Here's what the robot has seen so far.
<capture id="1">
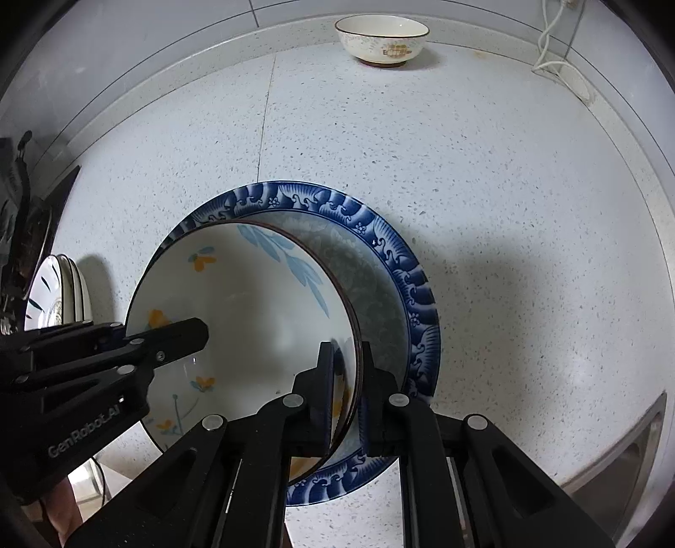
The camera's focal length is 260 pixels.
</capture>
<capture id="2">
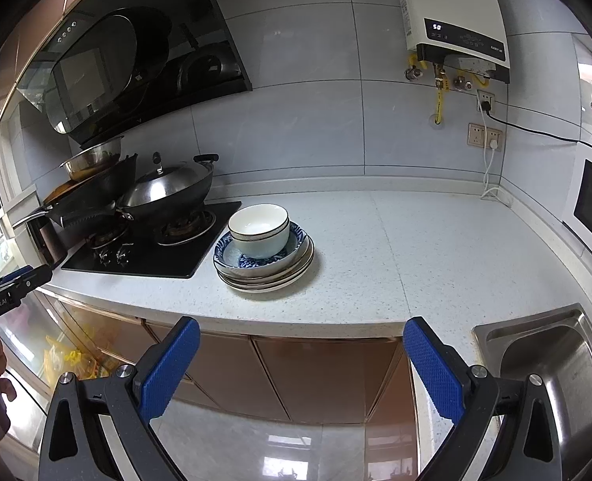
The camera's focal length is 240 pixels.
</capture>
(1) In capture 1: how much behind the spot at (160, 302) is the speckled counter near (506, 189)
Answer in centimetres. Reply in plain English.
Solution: Estimated 5.0 cm.
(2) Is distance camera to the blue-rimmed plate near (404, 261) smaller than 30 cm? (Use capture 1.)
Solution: yep
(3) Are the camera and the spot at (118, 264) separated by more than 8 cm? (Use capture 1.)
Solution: yep
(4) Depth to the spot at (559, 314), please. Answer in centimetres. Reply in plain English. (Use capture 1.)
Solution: Looks like 13.5 cm.
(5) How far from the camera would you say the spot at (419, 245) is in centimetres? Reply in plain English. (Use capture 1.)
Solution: About 15.9 cm.
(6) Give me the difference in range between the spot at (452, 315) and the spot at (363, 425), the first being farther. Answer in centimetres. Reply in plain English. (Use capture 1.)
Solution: My estimate is 7.4 cm.
